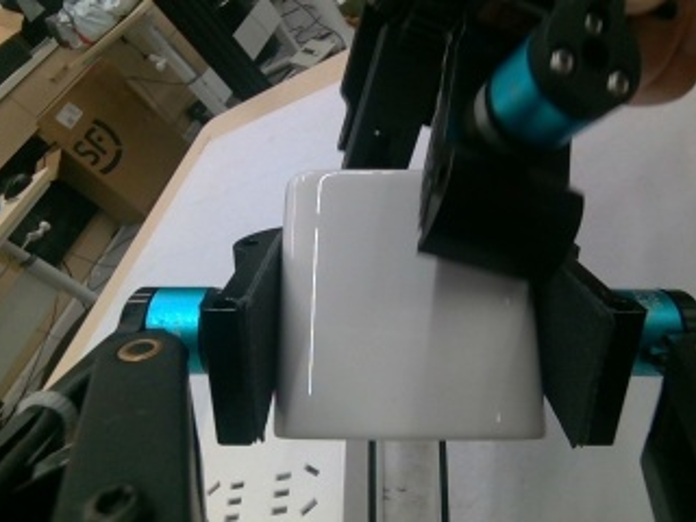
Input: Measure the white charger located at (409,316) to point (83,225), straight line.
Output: 2.920 m
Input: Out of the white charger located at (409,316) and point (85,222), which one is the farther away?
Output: point (85,222)
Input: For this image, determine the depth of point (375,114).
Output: 0.153 m
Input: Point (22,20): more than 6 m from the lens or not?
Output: no
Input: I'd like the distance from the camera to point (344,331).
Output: 0.088 m
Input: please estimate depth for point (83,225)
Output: 2.610 m
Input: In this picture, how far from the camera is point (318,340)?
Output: 0.088 m
